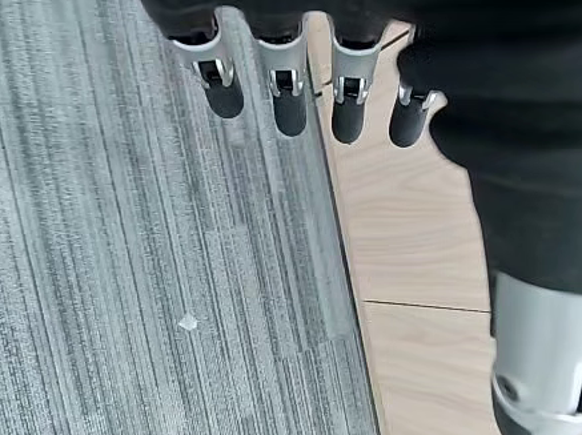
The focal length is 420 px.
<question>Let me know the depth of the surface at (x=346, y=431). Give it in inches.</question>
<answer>32.0 in</answer>
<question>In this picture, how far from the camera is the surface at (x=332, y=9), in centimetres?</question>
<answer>8.0 cm</answer>
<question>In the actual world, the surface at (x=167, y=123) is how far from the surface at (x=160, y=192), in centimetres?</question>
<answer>11.1 cm</answer>
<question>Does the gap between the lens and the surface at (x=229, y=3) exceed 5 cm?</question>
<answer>yes</answer>
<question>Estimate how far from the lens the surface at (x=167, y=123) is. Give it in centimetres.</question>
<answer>68.1 cm</answer>
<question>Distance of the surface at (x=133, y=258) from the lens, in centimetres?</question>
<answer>63.1 cm</answer>
